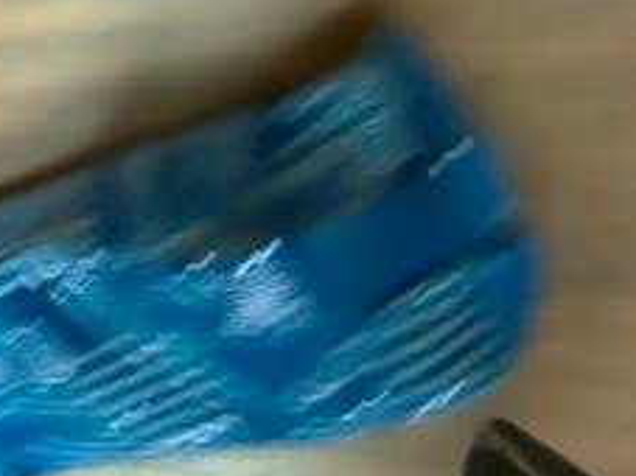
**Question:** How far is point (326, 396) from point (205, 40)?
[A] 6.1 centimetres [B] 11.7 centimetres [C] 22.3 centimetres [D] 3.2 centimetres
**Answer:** [A] 6.1 centimetres

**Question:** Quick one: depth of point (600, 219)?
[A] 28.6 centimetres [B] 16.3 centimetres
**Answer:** [B] 16.3 centimetres

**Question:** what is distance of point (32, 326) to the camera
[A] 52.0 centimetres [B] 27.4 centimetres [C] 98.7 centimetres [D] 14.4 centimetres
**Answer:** [D] 14.4 centimetres

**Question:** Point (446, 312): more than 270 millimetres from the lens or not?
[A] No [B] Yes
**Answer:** [A] No

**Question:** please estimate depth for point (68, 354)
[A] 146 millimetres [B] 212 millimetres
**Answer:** [A] 146 millimetres

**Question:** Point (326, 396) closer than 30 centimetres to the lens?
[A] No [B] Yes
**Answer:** [B] Yes

